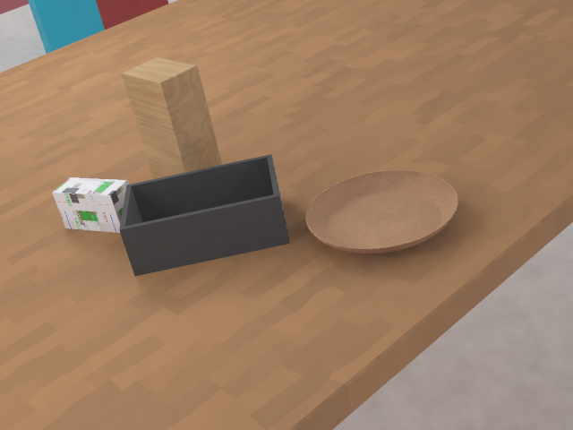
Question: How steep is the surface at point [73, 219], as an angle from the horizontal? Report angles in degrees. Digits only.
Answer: 90

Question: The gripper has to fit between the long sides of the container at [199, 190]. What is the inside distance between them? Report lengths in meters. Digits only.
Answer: 0.08

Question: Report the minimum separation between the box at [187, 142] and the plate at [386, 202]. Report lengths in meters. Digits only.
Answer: 0.15

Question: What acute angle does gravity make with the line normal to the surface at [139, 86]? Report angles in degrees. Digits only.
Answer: 90

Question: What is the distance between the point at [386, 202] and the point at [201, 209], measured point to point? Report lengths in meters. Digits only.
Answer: 0.19

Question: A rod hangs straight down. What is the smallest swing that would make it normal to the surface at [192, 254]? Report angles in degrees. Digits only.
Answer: 90

